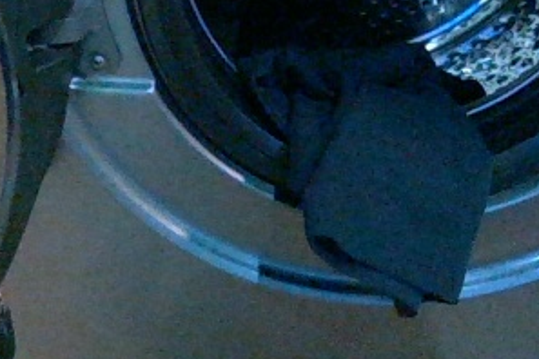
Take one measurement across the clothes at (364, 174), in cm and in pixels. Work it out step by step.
Real span ≈ 14.7 cm
Opposite edges: (300, 198), (478, 132)
Span in the image = sqrt((478 - 300)^2 + (198 - 132)^2) = 190 px
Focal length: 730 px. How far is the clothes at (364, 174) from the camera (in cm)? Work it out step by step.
Depth = focal length * real span / span in the image = 730 * 14.7 / 190 = 56.5 cm
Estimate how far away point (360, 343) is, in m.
0.607
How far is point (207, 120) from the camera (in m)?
0.532
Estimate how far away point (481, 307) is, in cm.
58.2
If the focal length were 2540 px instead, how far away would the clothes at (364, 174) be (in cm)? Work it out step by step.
Depth = focal length * real span / span in the image = 2540 * 14.7 / 190 = 196.5 cm
